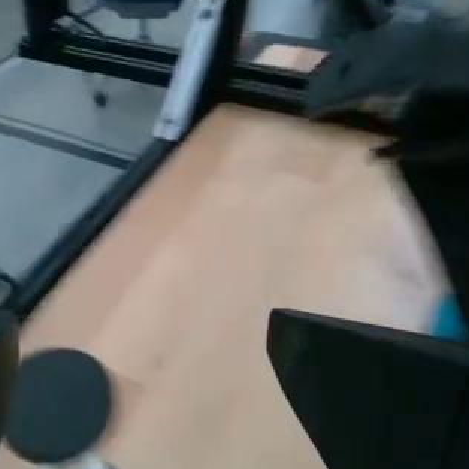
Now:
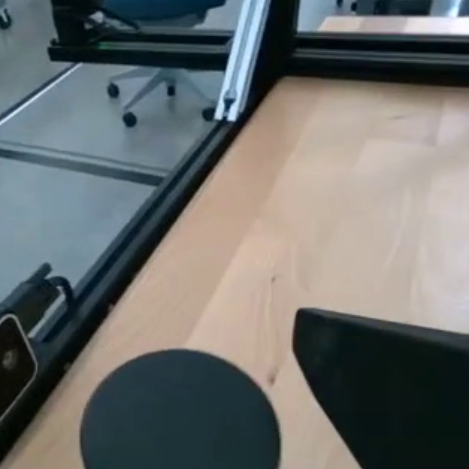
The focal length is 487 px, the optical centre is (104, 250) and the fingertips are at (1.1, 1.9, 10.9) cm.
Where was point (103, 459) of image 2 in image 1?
[24, 431]
